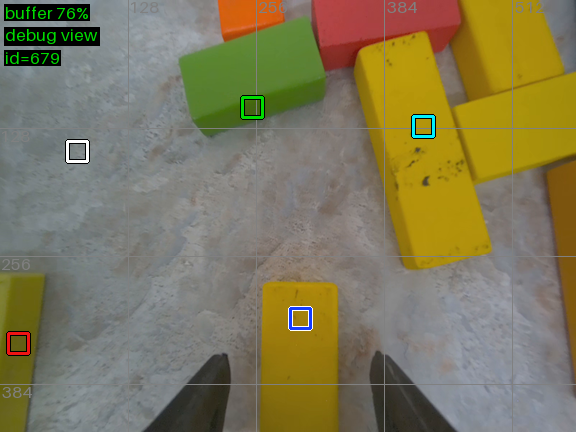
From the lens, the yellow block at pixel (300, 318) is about 0.089 m away.
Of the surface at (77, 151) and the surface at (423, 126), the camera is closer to the surface at (423, 126).
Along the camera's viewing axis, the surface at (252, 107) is 0.106 m out.
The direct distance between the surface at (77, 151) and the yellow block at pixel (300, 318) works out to 0.127 m.
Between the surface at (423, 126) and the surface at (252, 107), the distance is 0.070 m.
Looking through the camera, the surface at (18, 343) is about 0.105 m away.
